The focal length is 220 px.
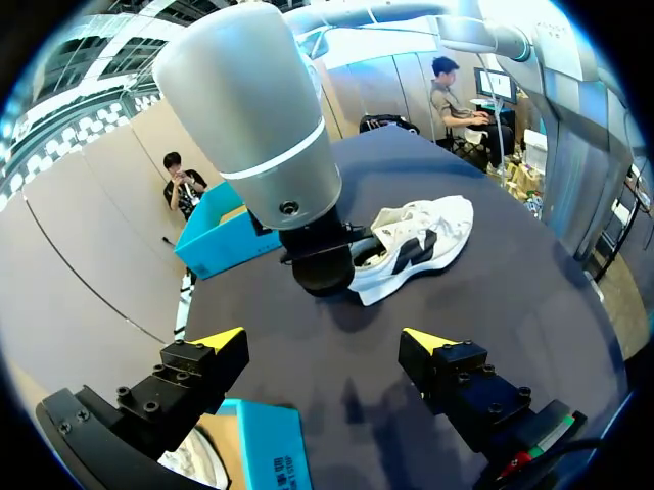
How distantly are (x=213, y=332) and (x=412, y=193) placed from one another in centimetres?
63.3

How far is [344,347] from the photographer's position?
1.104 ft

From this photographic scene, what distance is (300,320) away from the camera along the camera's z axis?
0.40 m

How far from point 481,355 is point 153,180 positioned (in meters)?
2.74

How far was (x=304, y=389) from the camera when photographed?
30.5 cm

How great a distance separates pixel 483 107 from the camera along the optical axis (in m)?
1.54

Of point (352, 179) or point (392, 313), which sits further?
point (352, 179)

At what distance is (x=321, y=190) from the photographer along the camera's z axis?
0.559 ft

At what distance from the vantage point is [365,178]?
679 millimetres

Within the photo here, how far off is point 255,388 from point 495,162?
7.970 feet

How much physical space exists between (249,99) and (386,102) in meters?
2.37

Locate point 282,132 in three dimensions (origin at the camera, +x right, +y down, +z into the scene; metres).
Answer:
(-0.026, -0.073, 0.118)

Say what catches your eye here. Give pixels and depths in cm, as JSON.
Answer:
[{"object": "shoe", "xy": [425, 240], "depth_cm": 32.8}]

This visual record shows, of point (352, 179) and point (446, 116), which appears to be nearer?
point (352, 179)

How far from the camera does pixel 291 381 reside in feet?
1.05

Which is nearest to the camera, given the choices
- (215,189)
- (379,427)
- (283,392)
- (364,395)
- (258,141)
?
(258,141)

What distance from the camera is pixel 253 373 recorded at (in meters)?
0.35

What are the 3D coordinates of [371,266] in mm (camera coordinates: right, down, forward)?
(71, 26, 328)
